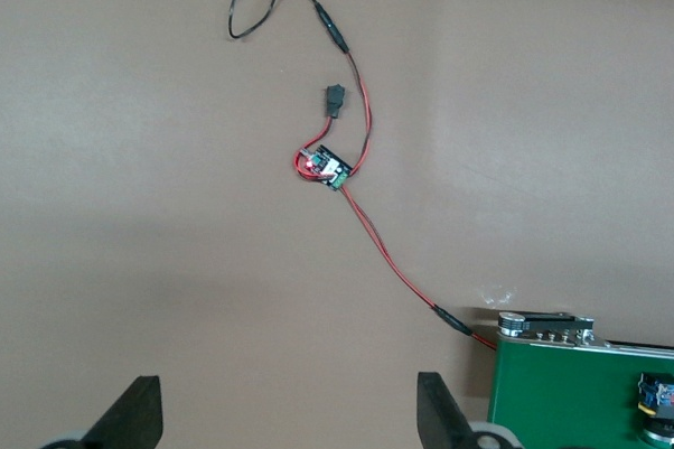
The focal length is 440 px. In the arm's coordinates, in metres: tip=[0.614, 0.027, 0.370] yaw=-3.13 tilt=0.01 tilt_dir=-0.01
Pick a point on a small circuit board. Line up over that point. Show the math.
Small circuit board: at (324, 164)
Going straight down, the gripper lands at: (315, 243)
Gap right in the picture ~ 0.013 m
Gap up in the picture ~ 0.098 m
Picture right, in the arm's axes = (cos(yaw), sin(yaw)) = (cos(-3.13), sin(-3.13)) = (-1.000, -0.012)
Picture up, in the arm's axes = (-sin(yaw), cos(yaw)) = (0.012, -1.000)
Move = gap right * picture right + gap up * picture up = 0.013 * (-1.000, -0.012) + 0.098 * (0.012, -1.000) = (-0.012, -0.098) m
New position = tip + move = (0.614, 0.027) + (-0.012, -0.098) = (0.602, -0.071) m
Distance to move = sqrt((-0.012)**2 + (-0.098)**2) = 0.099 m
Already lined up (within 0.02 m)? 0.099 >= 0.02, so no
